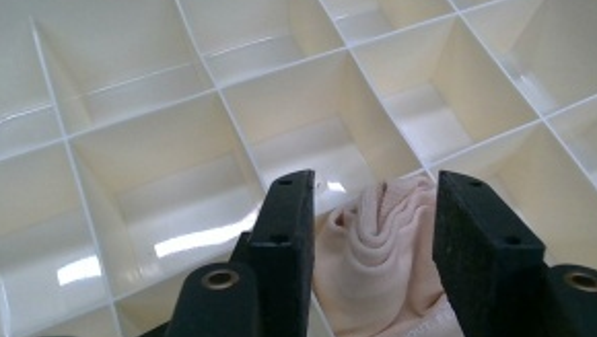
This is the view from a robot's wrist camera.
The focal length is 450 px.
Could you check which is nearer to the camera, the pink cloth seen at (390, 276) or the divided box seen at (134, 50)?
The pink cloth.

Find the depth of pixel (340, 319). No need to be exact.
149 millimeters.

Say the depth of pixel (285, 105). No need to be exact.
205 millimeters.

